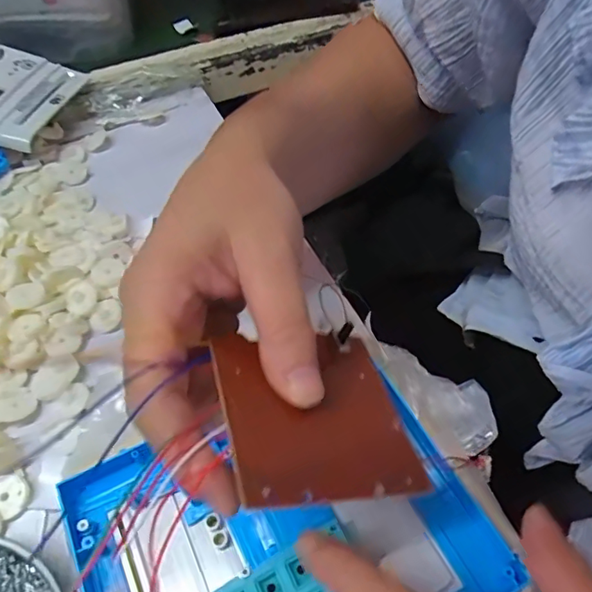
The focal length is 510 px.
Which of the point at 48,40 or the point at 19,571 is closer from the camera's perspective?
the point at 19,571

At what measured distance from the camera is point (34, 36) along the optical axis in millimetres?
544

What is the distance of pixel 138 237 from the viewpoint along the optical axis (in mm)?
394

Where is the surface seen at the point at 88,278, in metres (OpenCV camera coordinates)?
(-0.143, -0.012, 0.351)

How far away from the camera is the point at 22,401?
0.999 feet

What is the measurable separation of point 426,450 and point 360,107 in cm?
19.9

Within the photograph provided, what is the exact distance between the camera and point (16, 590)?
0.772 ft

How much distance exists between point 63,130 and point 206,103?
13.9 cm

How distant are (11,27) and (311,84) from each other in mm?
412

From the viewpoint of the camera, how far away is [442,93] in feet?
1.098

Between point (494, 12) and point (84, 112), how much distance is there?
15.13 inches

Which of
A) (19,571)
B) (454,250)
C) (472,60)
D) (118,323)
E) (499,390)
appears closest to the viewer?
(19,571)

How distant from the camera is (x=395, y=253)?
906 millimetres

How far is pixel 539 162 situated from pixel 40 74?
44.6 cm

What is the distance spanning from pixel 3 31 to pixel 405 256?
66.2 cm

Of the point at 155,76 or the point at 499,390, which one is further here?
the point at 155,76

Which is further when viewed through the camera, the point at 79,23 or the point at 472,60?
the point at 79,23

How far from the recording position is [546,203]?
0.241 m

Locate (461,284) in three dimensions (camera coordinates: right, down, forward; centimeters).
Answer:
(13.4, -0.9, 41.2)

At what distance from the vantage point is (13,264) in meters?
0.346

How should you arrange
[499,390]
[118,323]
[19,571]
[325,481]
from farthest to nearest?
1. [499,390]
2. [118,323]
3. [19,571]
4. [325,481]

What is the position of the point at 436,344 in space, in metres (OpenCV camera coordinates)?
(0.118, 0.040, 0.426)

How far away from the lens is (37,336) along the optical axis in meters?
0.324
